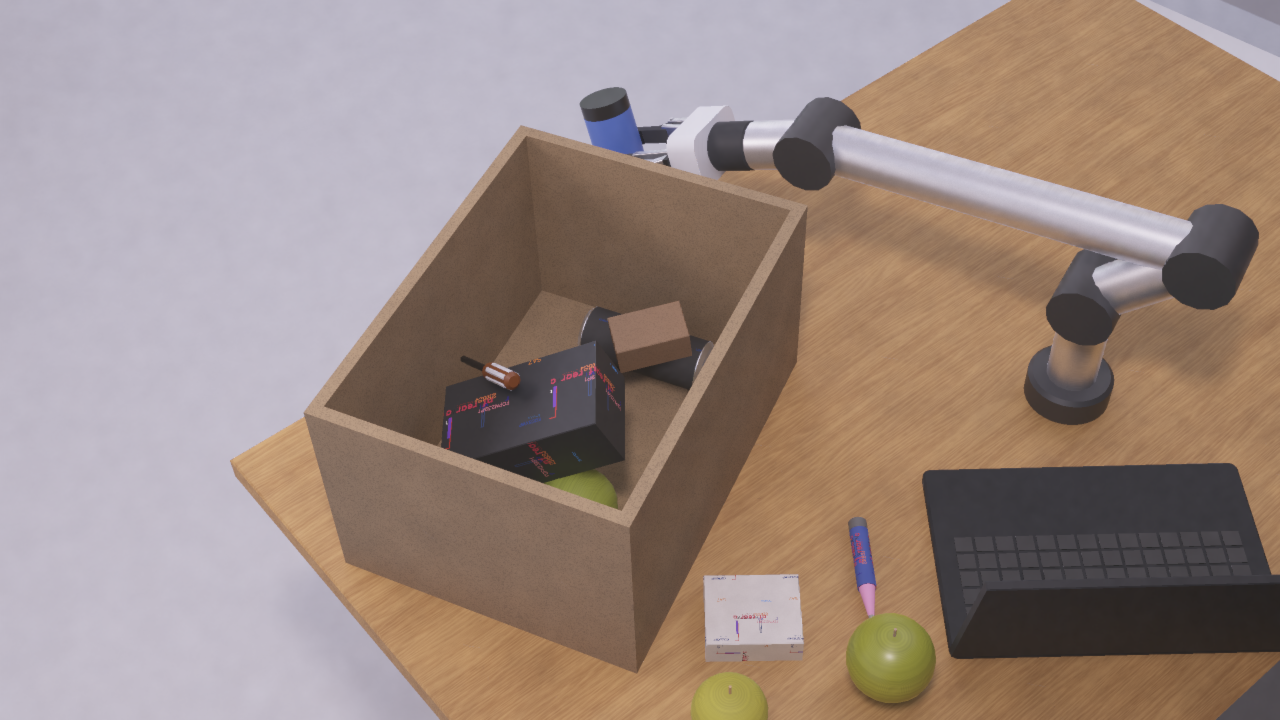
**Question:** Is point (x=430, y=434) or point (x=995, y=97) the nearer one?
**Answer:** point (x=430, y=434)

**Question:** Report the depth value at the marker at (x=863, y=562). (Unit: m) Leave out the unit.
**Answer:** 1.49

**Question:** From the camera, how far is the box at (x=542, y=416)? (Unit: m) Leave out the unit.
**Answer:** 1.45

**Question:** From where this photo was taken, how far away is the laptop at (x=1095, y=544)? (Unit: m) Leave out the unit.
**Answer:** 1.50

